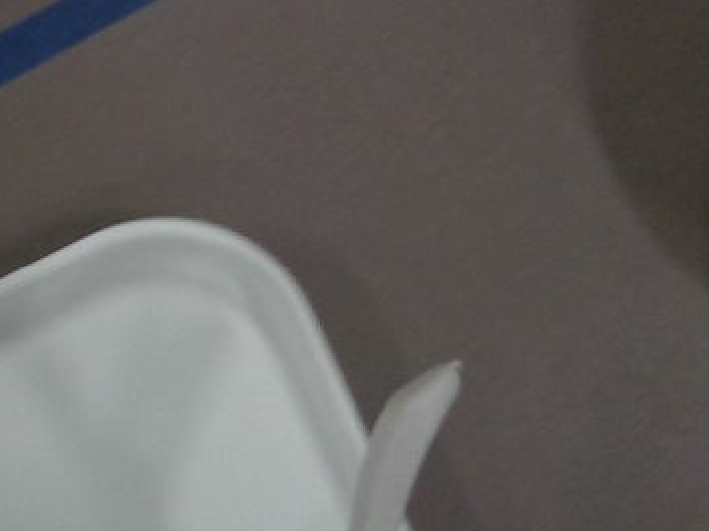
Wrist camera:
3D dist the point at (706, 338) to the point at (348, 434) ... 9cm.
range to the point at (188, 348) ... 20cm.
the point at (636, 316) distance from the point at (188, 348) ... 10cm.
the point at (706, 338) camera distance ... 22cm.
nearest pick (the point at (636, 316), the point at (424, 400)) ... The point at (424, 400).
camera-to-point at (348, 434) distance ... 20cm.
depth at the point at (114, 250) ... 19cm.
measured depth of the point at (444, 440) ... 21cm.
